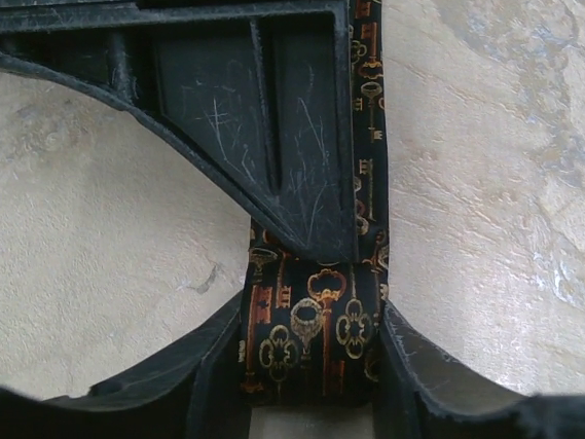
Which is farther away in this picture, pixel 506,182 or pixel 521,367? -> pixel 506,182
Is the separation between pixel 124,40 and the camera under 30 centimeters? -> Yes
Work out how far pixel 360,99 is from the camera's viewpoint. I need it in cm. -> 16.3
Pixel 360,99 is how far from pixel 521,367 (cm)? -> 10.9
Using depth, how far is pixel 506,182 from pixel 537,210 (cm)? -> 1.6
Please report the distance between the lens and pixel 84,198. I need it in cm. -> 18.0
